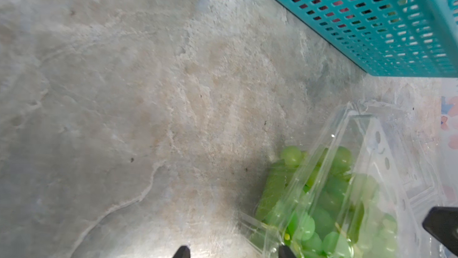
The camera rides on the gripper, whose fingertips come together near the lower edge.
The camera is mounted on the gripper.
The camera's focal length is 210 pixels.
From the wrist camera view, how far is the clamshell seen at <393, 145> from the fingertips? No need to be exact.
0.37 metres.
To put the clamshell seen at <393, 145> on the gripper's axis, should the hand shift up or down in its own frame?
Down.
